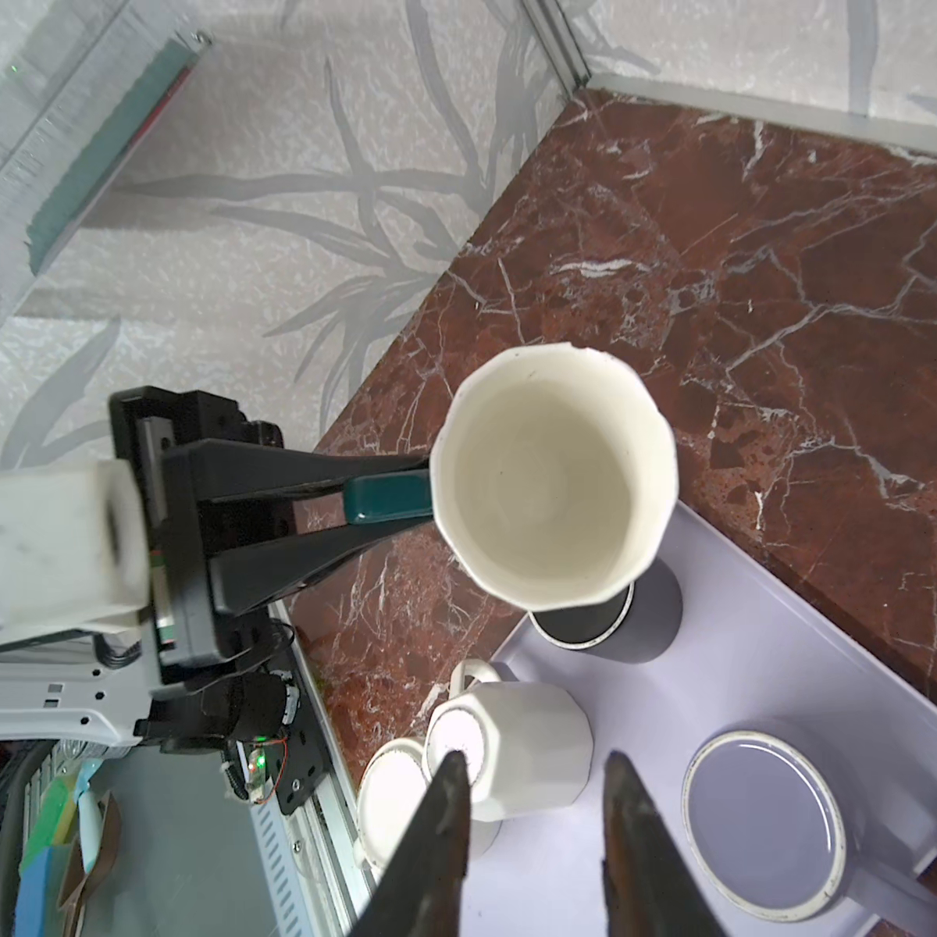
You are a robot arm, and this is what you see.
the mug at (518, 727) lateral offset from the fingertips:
Left by 9 mm.
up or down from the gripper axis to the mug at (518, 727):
Down.
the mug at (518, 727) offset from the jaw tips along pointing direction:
167 mm.
